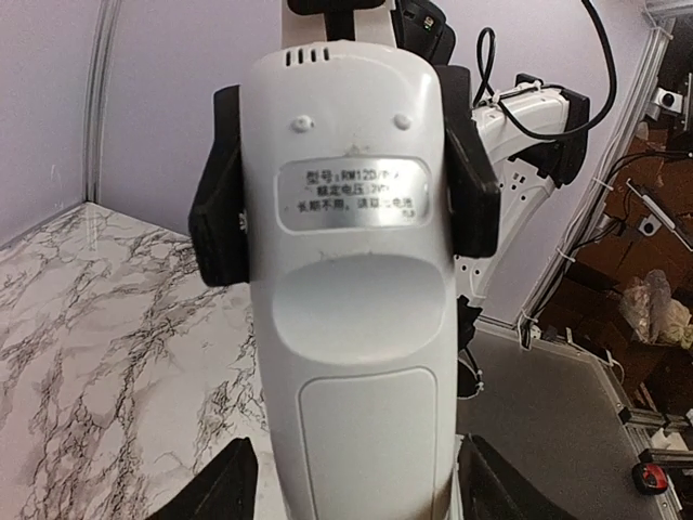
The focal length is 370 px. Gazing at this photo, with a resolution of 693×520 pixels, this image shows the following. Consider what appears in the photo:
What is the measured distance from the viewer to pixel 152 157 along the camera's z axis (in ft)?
2.160

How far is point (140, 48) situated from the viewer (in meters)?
0.557

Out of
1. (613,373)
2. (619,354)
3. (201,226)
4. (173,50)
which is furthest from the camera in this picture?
(619,354)

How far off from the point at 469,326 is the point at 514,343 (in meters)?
0.305

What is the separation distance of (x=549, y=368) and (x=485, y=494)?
691 mm

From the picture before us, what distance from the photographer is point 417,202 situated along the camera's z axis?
0.230 ft

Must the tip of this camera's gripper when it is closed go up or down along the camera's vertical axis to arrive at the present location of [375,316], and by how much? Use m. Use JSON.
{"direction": "up", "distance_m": 0.043}

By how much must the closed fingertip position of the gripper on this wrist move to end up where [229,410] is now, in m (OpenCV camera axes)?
(-0.144, 0.111, 0.292)

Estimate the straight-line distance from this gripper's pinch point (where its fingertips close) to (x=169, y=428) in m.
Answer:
0.336

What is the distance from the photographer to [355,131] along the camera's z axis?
0.067m

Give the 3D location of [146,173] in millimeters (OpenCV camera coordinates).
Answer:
(-438, -199, 675)

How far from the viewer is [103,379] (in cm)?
34.9

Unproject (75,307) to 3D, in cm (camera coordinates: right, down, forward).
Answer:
(-39.9, 5.7, 41.9)

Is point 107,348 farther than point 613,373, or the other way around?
point 613,373

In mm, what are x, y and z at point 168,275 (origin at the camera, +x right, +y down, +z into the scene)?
(-306, 13, 553)

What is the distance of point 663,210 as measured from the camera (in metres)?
0.506

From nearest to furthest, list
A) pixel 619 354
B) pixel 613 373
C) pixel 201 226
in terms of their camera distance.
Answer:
pixel 201 226
pixel 613 373
pixel 619 354

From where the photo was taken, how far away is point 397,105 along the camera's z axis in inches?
2.65

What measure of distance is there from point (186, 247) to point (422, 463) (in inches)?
25.78

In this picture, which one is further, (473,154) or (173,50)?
(173,50)

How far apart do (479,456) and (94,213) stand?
80.9 cm

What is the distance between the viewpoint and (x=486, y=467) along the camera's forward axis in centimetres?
7.2

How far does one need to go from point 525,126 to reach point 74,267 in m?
0.664

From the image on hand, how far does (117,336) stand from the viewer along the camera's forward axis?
410 mm

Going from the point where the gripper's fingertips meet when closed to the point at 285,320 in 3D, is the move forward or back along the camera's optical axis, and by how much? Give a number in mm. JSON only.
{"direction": "back", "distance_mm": 20}

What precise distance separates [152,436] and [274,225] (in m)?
0.367

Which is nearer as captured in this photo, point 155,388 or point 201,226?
point 201,226
